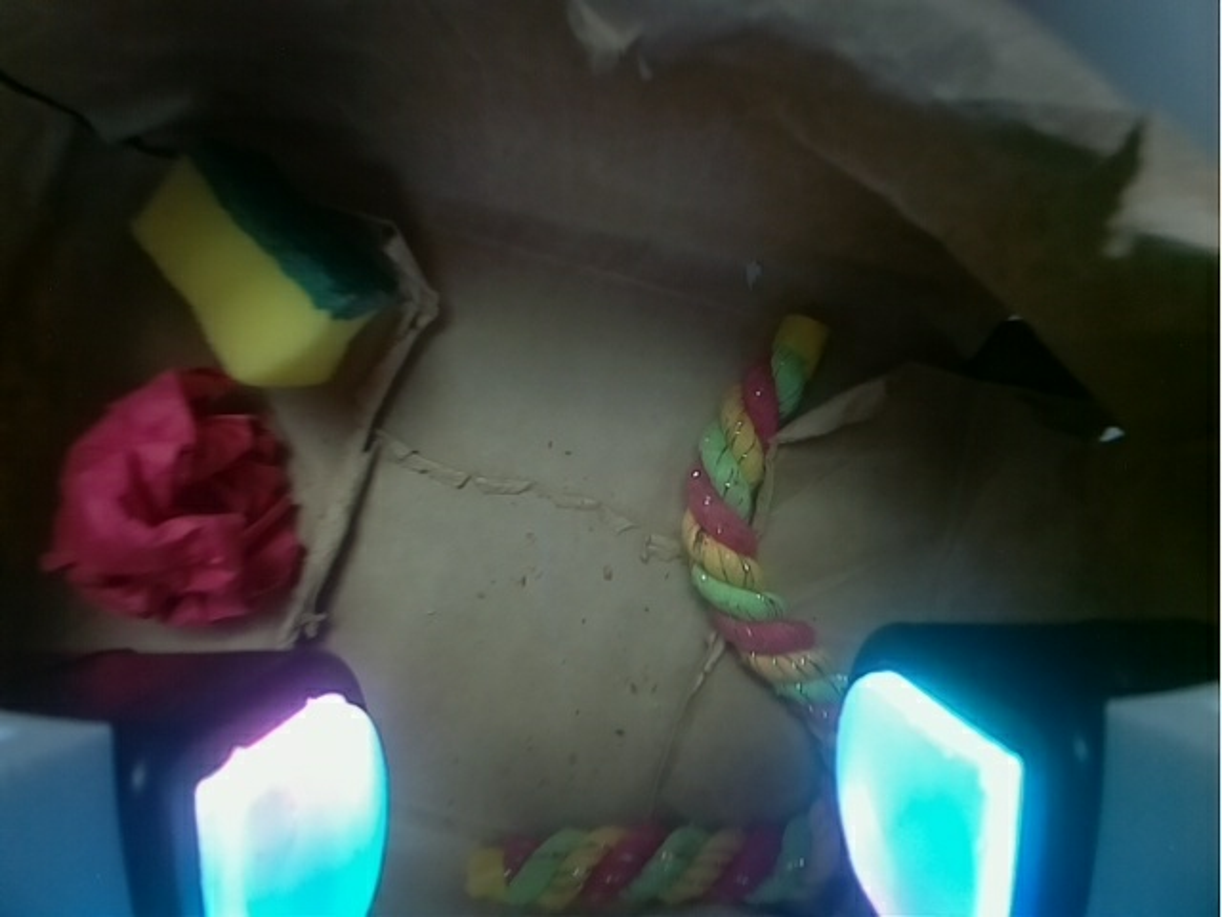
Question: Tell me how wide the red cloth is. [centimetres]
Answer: ~5.4 cm

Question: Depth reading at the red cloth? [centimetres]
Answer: ~12.7 cm

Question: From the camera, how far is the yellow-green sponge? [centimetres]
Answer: ~12.7 cm

